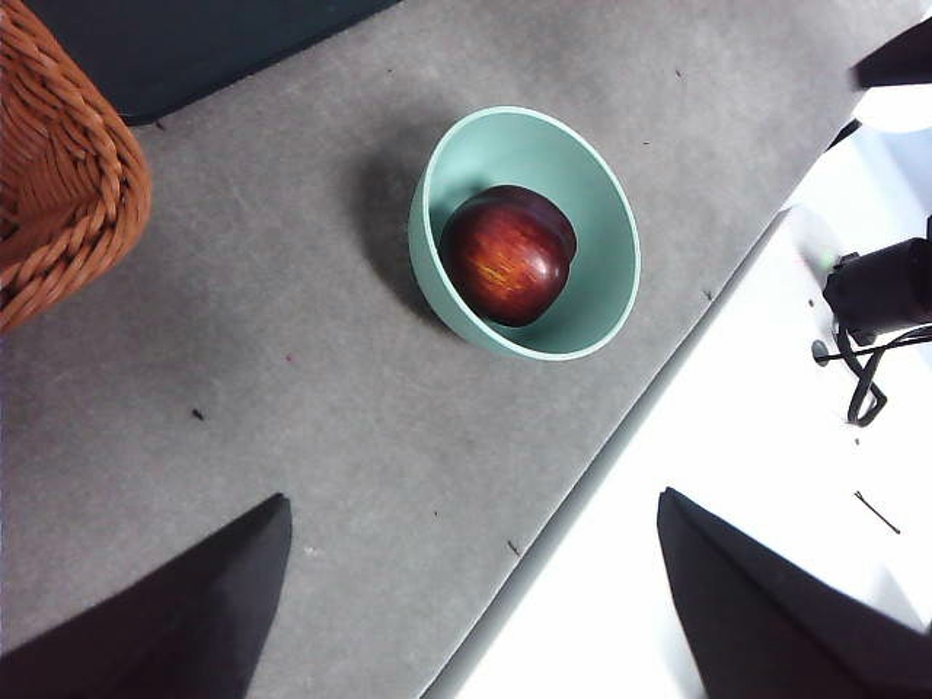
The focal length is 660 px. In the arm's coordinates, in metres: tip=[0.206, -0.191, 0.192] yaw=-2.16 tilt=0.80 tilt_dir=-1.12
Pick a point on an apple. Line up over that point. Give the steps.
Apple: pixel (506, 241)
Spot straight below the gripper: (286, 539)
Gap right in the image ≈ 0.073 m
Gap up in the image ≈ 0.125 m
Image right, in the arm's axes = (cos(yaw), sin(yaw)) = (cos(-2.16), sin(-2.16)) = (-0.556, -0.831)
Image up, in the arm's axes = (-sin(yaw), cos(yaw)) = (0.831, -0.556)
Move = gap right × image right + gap up × image up = 0.073 × (-0.556, -0.831) + 0.125 × (0.831, -0.556) = (0.063, -0.130) m
Target = tip + move = (0.206, -0.191) + (0.063, -0.130) = (0.269, -0.321) m
Distance to move = √(0.063² + (-0.130)²) = 0.144 m
Already lined up (within 0.02 m)? 0.144 ≥ 0.02, so no
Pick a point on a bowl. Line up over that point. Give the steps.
Bowl: pixel (500, 144)
Spot straight below the gripper: (286, 539)
Gap right in the image ≈ 0.082 m
Gap up in the image ≈ 0.188 m
Image right, in the arm's axes = (cos(yaw), sin(yaw)) = (cos(-2.16), sin(-2.16)) = (-0.556, -0.831)
Image up, in the arm's axes = (-sin(yaw), cos(yaw)) = (0.831, -0.556)
Move = gap right × image right + gap up × image up = 0.082 × (-0.556, -0.831) + 0.188 × (0.831, -0.556) = (0.111, -0.173) m
Target = tip + move = (0.206, -0.191) + (0.111, -0.173) = (0.317, -0.364) m
Distance to move = √(0.111² + (-0.173)²) = 0.206 m
Already lined up (within 0.02 m)? 0.206 ≥ 0.02, so no
